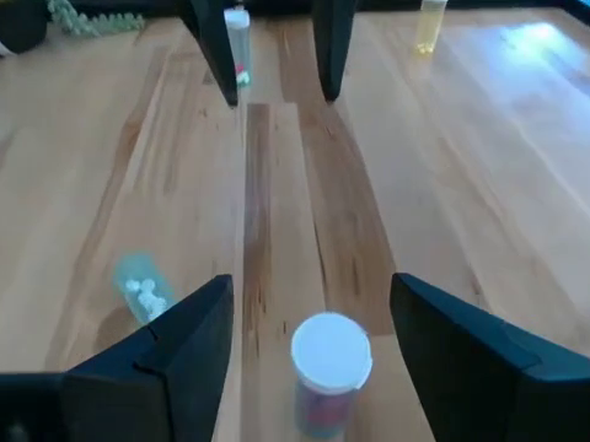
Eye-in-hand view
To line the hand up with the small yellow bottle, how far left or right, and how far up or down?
Jog 0.140m to the right and 0.091m up.
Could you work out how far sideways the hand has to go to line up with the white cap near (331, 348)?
Roughly 0.006m to the right.
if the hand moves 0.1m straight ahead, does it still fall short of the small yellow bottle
Yes
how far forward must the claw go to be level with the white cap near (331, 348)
Roughly 0.011m.
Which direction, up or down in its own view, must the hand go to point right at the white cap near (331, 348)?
It's down.
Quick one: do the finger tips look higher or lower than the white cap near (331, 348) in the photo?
In the photo, the finger tips appear higher than the white cap near (331, 348).
